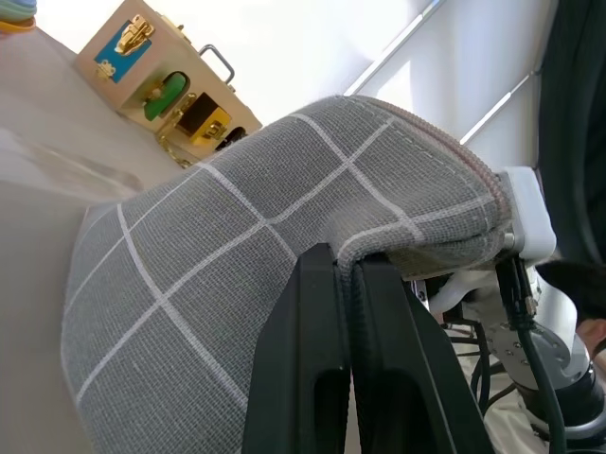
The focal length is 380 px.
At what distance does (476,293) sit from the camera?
0.24m

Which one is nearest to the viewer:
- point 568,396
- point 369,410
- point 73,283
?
point 369,410

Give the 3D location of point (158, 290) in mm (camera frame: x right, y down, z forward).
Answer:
(-40, 17, 104)

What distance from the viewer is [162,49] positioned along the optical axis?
1.548ft

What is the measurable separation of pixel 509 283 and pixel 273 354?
0.512 ft

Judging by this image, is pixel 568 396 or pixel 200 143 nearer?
pixel 568 396

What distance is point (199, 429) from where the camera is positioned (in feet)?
0.27

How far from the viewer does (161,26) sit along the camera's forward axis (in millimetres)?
476

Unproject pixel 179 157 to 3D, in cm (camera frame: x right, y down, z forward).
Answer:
(-17.5, -10.4, 53.2)

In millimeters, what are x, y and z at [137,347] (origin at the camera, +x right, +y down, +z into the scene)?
(-42, 30, 96)

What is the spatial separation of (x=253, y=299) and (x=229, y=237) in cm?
2.1

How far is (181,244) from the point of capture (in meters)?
0.11

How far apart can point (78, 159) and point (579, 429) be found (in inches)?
16.50

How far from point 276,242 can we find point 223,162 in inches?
1.55

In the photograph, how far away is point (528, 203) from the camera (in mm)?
162

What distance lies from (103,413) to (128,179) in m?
0.27

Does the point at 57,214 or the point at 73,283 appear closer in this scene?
the point at 73,283

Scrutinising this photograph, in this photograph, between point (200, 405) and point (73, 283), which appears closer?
point (200, 405)

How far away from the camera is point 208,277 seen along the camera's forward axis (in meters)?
0.10

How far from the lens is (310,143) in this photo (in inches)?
4.91

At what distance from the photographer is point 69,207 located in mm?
212

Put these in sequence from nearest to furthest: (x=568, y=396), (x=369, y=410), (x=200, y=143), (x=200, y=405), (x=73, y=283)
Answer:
(x=369, y=410) < (x=200, y=405) < (x=73, y=283) < (x=568, y=396) < (x=200, y=143)
